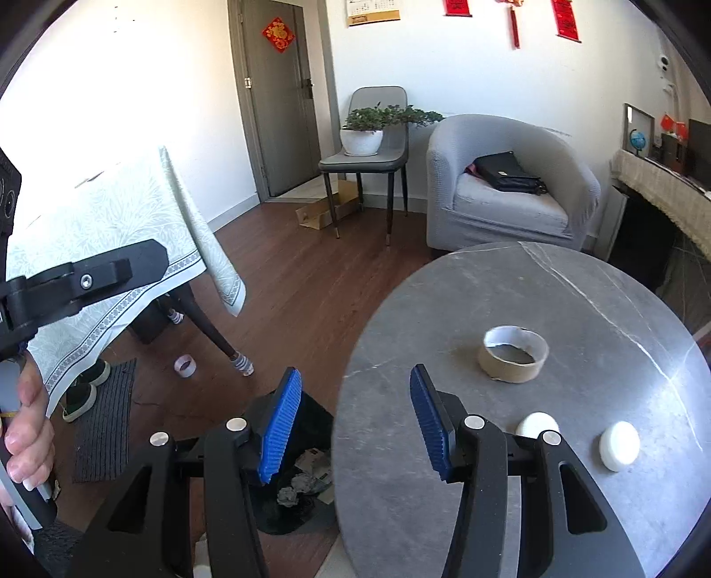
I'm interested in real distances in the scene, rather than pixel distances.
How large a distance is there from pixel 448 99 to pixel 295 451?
170.9 cm

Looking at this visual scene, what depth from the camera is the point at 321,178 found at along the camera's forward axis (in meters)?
2.541

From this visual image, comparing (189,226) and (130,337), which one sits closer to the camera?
(189,226)

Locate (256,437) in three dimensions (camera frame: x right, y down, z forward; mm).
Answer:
(-29, 41, 71)

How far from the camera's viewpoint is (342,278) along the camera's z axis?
3.908 ft

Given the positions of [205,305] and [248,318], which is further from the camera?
[205,305]

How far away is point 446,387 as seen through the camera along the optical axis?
7.24 inches

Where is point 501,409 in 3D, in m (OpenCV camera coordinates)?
(0.104, 0.078, 0.162)

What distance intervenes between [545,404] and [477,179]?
116.5 cm

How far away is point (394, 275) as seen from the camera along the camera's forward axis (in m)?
1.166

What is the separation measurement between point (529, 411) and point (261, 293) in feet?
3.788

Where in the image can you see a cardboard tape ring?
[513,353]

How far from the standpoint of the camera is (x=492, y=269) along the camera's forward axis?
0.939ft

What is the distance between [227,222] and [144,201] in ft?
5.778

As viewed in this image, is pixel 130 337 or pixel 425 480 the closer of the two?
pixel 425 480

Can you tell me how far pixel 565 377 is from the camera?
6.65 inches

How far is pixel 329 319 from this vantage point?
3.297ft

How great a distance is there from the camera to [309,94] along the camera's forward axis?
2126 millimetres
